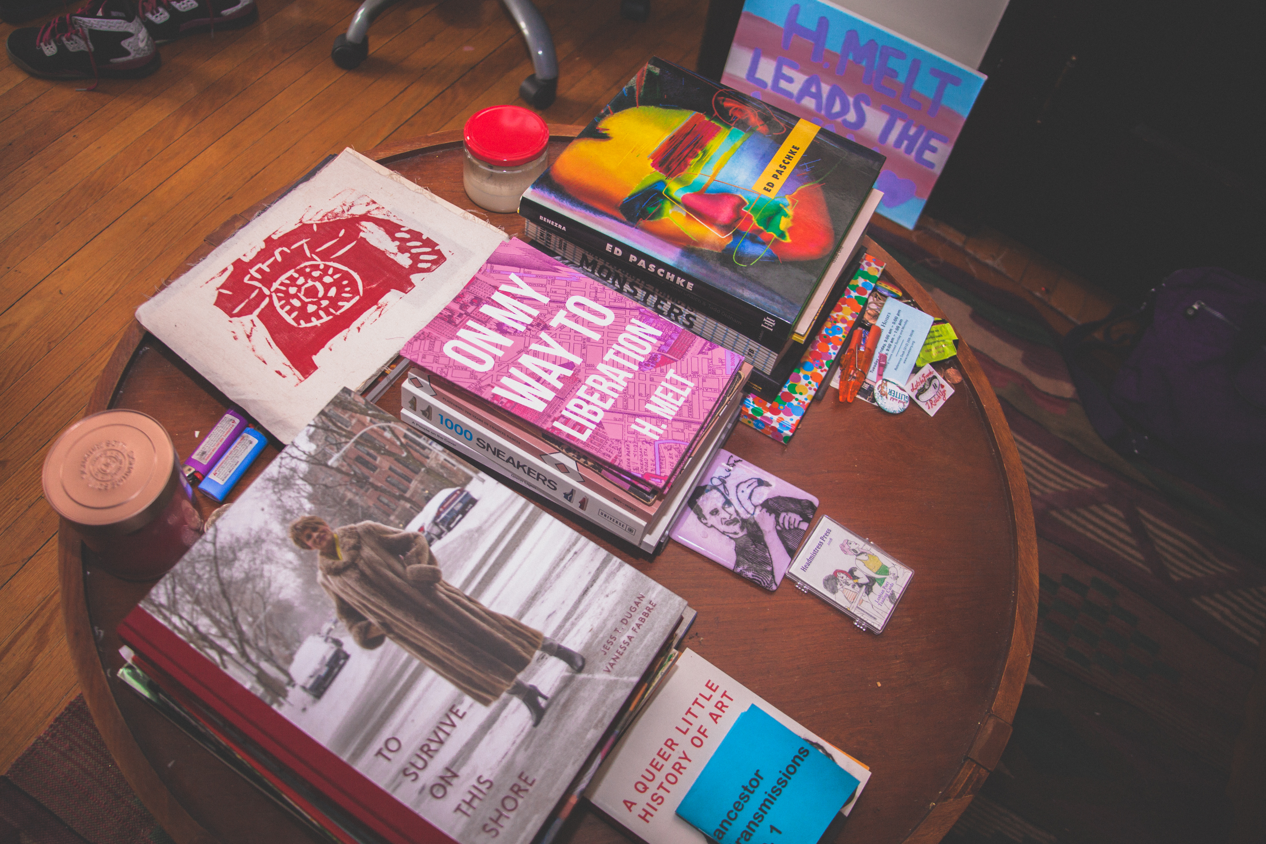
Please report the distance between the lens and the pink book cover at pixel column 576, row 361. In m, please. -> 0.698 meters, roughly.
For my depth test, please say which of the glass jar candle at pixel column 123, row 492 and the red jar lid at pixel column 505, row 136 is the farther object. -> The more distant is the red jar lid.
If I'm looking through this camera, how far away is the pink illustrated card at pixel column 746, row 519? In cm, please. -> It's roughly 75.8 centimeters from the lens.
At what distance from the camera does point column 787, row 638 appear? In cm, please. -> I'd say 72.3 centimeters.
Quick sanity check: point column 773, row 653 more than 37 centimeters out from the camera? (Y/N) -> Y
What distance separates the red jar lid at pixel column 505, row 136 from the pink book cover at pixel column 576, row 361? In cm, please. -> Roughly 24.8 centimeters.
